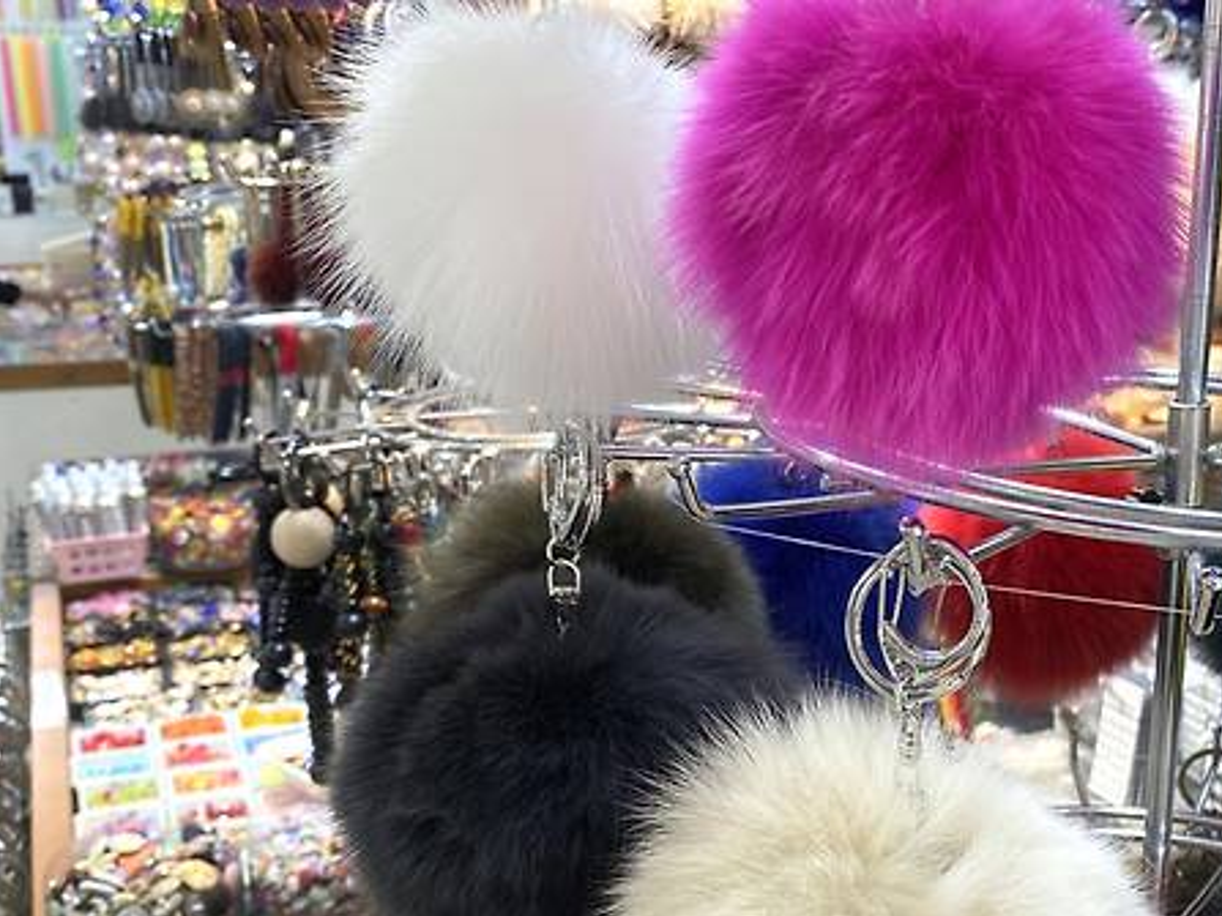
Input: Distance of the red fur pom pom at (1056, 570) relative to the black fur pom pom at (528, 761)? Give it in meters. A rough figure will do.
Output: 0.27 m
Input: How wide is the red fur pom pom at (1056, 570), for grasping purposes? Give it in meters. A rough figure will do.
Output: 0.10 m
